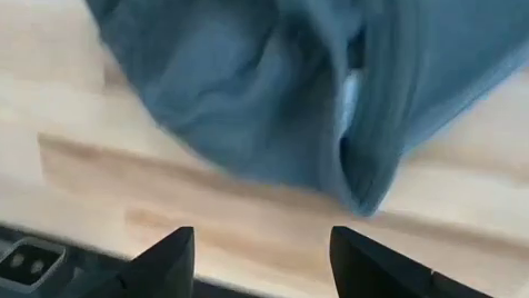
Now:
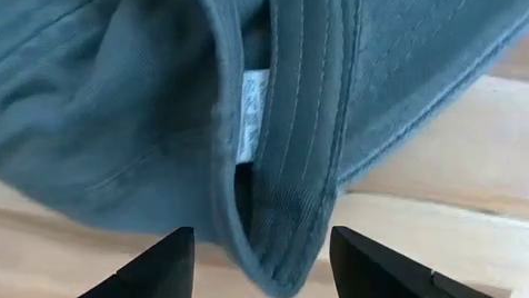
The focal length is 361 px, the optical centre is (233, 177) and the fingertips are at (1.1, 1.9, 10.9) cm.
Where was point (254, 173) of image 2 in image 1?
[349, 142]
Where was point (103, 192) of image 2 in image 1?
[246, 154]
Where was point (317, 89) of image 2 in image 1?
[394, 85]
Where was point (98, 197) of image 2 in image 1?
[242, 157]
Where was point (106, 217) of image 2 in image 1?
[245, 170]
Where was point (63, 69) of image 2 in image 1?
[237, 77]
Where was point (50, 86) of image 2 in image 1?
[227, 86]
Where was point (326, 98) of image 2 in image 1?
[399, 91]
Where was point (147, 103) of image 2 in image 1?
[279, 97]
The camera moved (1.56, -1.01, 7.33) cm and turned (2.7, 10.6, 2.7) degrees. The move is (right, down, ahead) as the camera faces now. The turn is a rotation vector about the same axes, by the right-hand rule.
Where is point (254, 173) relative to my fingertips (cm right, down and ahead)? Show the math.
Match in image 1: (349, 142)
Lens distortion: small, but the shift is too small to rely on once the turn is undone
Estimated depth ≈ 12.4 cm
Right of the camera = (x − centre x) × depth / focal length = (254 − 233) × 12.4 / 361 = 0.7 cm
Down from the camera = (y − centre y) × depth / focal length = (173 − 177) × 12.4 / 361 = -0.1 cm
From the fingertips = (right, down, depth) − fingertips = (0.7, -0.1, 12.4) − (1.1, 1.9, 10.9) = (-0.4, -2.0, 1.5) cm
Is that point where the fingertips would close? no
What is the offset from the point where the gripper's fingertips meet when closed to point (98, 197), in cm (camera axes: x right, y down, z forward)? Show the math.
Match in image 1: (242, 157)
Lens distortion: small
Corrected for the turn = (242, 157) rotated by (-2.7, -10.6, -2.7) degrees = (174, 175)
Disparity in x = 174 − 98 = 76 px
Pixels from centre = 174 − 233 = -59 px
Depth = (focal length × move right − pixels from centre × move ahead) / disparity = (361 × 1.56 − (-59) × 7.33) / 76 = (563.16 − (-432.47)) / 76 = 995.63 / 76 = 13.1 cm
Right of the camera = (x − centre x) × depth / focal length = (98 − 233) × 13.1 / 361 = -4.9 cm
Down from the camera = (y − centre y) × depth / focal length = (197 − 177) × 13.1 / 361 = 0.7 cm
From the fingertips = (right, down, depth) − fingertips = (-4.9, 0.7, 13.1) − (1.1, 1.9, 10.9) = (-6.0, -1.2, 2.2) cm
Is that point where the fingertips would close? no
